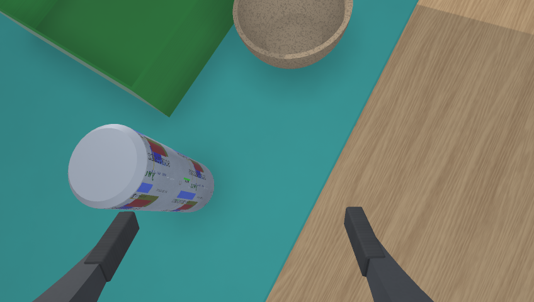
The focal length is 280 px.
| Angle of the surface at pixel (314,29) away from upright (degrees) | 90° |
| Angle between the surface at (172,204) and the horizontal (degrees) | 90° |
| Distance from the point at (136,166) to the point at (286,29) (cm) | 23 cm |
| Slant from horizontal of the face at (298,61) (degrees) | 83° |
